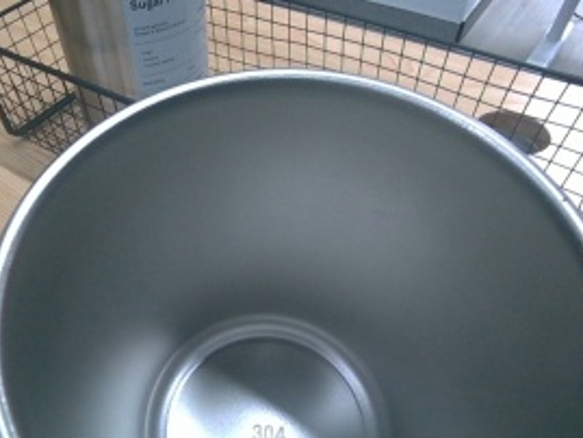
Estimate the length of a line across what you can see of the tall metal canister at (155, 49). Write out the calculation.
True size ≈ 8.0 cm
Edge pixels: (63, 49), (206, 49)
Size in the image = 206 - 63 = 143 px
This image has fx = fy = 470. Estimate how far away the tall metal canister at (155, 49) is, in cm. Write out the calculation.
Depth = focal length * true size / size in the image = 470 * 8.0 / 143 = 26.3 cm
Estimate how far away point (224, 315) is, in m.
0.12
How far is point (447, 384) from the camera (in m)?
0.09
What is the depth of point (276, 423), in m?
0.11
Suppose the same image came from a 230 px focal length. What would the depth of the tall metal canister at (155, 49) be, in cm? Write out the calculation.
Depth = focal length * true size / size in the image = 230 * 8.0 / 143 = 12.9 cm
